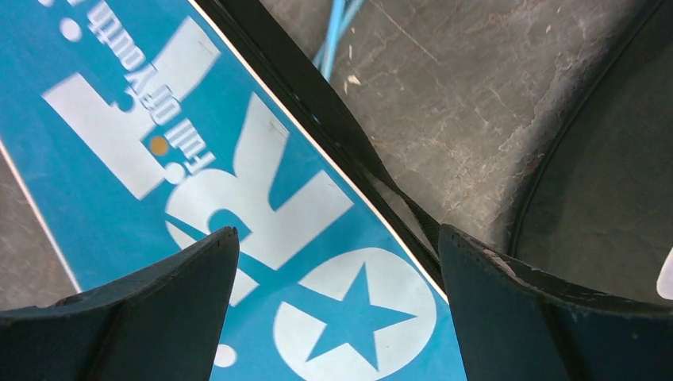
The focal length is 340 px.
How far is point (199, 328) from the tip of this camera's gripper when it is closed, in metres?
0.07

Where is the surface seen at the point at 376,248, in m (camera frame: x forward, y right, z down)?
(0.209, 0.021, 0.035)

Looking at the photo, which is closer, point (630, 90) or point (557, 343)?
point (557, 343)

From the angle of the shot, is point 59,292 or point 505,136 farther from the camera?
point 59,292

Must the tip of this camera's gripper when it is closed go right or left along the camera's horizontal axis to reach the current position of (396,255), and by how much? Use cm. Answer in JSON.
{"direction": "right", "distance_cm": 3.5}

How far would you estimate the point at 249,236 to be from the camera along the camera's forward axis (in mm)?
212

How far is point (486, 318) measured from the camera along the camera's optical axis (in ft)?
0.33

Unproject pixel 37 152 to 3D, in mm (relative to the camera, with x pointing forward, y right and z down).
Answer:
(212, -190, -25)

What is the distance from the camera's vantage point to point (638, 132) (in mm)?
186

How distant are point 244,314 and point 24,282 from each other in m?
0.19

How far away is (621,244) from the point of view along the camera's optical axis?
0.19m

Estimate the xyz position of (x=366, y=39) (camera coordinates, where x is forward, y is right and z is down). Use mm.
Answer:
(216, 15, -96)

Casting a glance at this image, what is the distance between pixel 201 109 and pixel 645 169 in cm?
25.4

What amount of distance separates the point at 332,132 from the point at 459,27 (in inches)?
4.06

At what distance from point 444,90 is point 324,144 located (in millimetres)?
86

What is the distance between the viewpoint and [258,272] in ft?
0.70

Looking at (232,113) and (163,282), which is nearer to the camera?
(163,282)

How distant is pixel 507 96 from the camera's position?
8.52 inches

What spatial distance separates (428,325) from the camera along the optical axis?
0.22 m

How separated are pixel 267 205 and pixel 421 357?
14.0 centimetres

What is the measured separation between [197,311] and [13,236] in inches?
9.84

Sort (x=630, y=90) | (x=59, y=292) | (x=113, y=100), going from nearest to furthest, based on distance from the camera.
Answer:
1. (x=630, y=90)
2. (x=113, y=100)
3. (x=59, y=292)

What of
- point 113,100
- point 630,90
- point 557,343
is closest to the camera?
point 557,343

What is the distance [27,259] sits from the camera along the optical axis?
0.841 feet

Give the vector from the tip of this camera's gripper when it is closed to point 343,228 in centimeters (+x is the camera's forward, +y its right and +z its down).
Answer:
(5.7, 0.3, 0.3)

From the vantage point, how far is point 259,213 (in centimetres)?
21.0

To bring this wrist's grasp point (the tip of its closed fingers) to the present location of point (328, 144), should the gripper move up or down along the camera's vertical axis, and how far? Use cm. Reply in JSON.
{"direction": "up", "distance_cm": 4.6}
